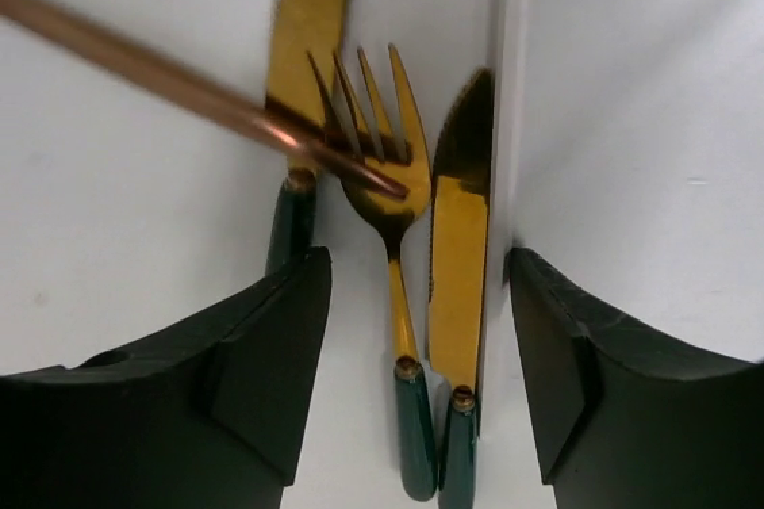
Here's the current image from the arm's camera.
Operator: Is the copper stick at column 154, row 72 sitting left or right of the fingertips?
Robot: left
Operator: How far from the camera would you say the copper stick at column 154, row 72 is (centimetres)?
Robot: 12.4
